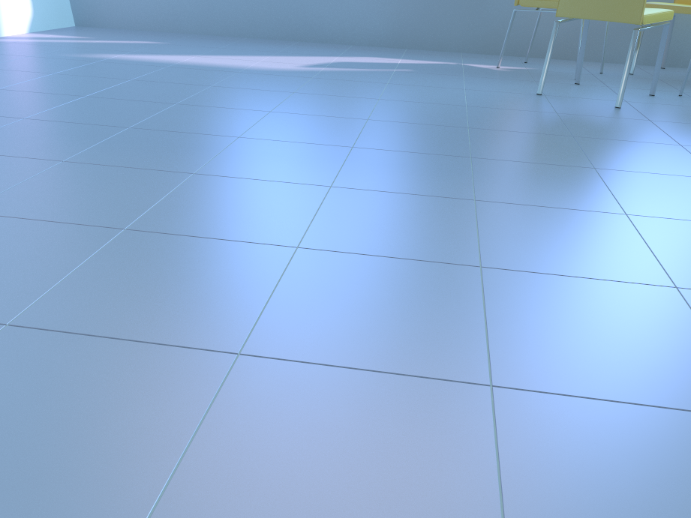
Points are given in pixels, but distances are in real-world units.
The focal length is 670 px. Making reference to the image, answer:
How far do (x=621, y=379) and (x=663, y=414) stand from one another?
0.08 meters

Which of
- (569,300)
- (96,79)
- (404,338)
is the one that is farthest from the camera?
(96,79)

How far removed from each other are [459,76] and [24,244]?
2.55m

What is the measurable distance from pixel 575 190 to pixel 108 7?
3808 millimetres

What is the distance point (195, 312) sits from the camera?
104 cm

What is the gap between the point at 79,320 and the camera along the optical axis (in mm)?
1005

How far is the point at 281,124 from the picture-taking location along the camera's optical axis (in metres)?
2.21

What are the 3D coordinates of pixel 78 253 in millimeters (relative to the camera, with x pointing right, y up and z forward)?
(-490, 11, 1221)

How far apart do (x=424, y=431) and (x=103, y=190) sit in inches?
41.1

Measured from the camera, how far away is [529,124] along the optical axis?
2.40m

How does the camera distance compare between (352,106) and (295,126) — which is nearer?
(295,126)

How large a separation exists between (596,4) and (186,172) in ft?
6.42

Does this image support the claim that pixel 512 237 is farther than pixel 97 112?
No

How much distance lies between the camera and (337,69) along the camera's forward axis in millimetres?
3359

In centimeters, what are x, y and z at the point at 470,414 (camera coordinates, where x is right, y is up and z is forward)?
(16, -20, 84)

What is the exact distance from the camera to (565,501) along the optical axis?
72 cm

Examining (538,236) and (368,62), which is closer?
(538,236)

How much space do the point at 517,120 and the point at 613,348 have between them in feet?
5.27

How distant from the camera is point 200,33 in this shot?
174 inches

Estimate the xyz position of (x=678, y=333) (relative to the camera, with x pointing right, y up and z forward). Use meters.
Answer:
(0.53, -0.12, 1.06)

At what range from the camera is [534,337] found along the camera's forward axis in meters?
1.02

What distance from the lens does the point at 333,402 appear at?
852 mm

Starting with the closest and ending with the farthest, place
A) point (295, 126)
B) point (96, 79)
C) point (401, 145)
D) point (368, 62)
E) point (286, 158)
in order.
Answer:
1. point (286, 158)
2. point (401, 145)
3. point (295, 126)
4. point (96, 79)
5. point (368, 62)
